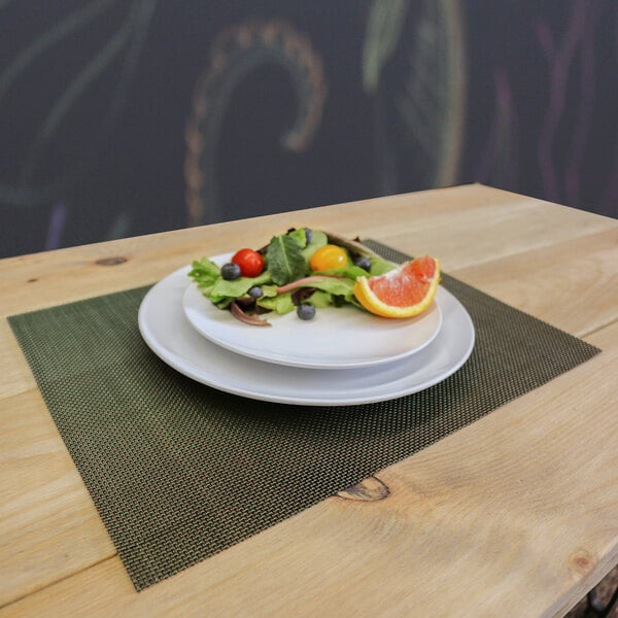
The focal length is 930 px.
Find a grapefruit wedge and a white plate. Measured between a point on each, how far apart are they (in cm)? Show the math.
Grapefruit wedge: pixel (401, 288), depth: about 72.9 cm
White plate: pixel (296, 379), depth: about 65.7 cm
Gap across the image: about 10.5 cm
Depth gap = 72.9 - 65.7 = 7.2 cm
Straight-line distance = sqrt(gap across the image^2 + depth gap^2) = sqrt(10.5^2 + 7.2^2) = 12.7 cm
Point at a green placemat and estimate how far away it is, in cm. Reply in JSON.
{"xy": [240, 444], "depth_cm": 61.8}
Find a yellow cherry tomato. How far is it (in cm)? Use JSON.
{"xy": [328, 259], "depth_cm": 77.0}
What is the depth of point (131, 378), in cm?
68.3
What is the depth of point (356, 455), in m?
0.61
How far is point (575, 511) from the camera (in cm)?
57.8
